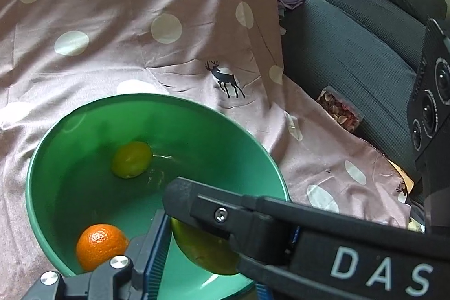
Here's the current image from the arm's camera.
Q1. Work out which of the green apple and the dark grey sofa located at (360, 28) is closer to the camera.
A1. The green apple

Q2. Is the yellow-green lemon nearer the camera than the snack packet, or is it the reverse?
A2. The yellow-green lemon

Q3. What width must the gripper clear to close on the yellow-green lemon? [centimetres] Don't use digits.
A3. Five centimetres

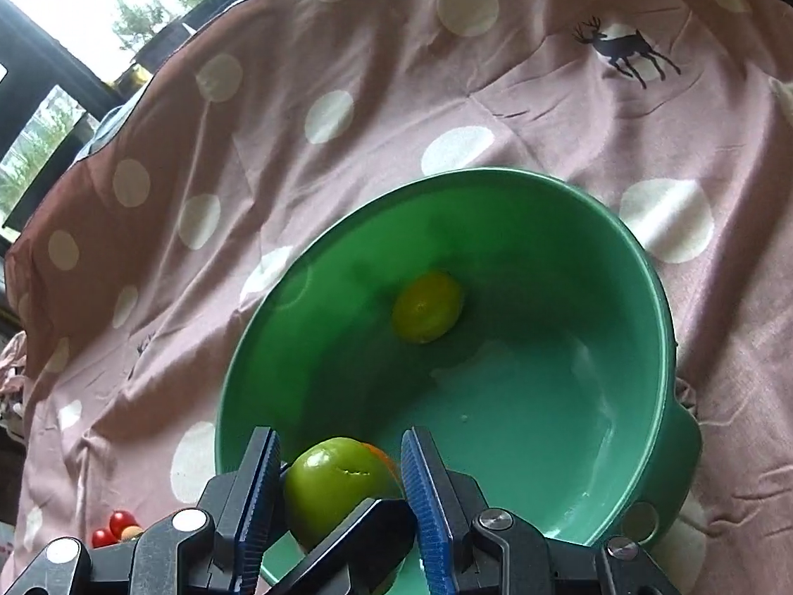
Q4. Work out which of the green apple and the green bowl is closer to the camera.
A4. The green apple

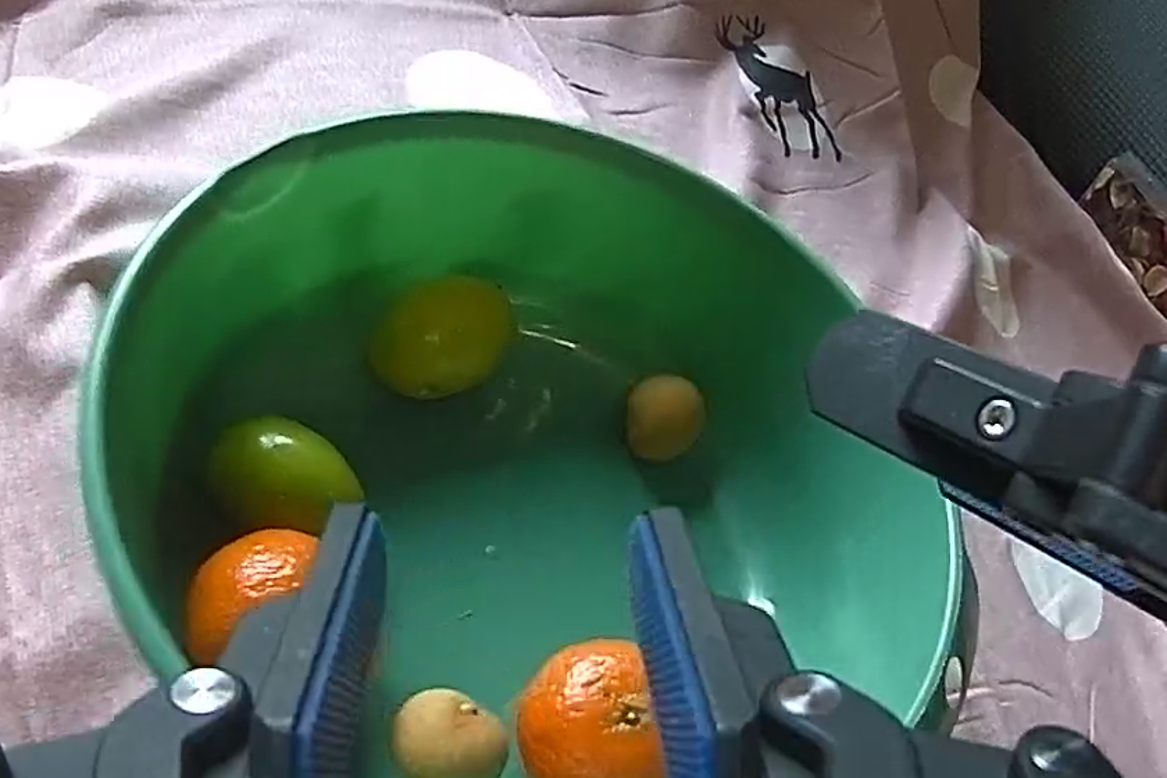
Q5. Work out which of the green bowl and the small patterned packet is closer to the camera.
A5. The green bowl

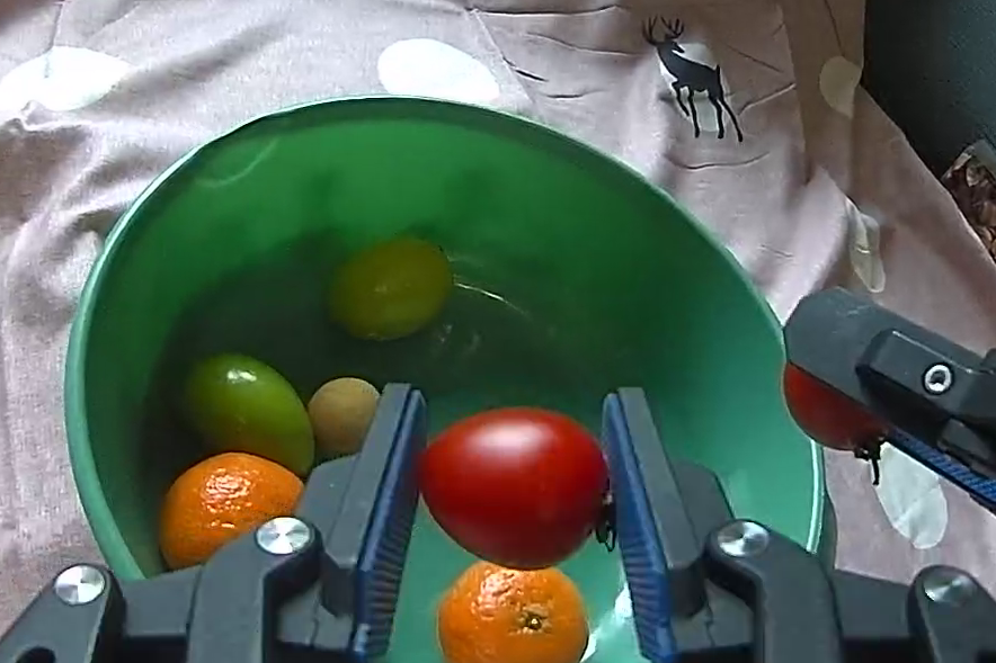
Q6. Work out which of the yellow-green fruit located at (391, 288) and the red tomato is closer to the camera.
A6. The red tomato

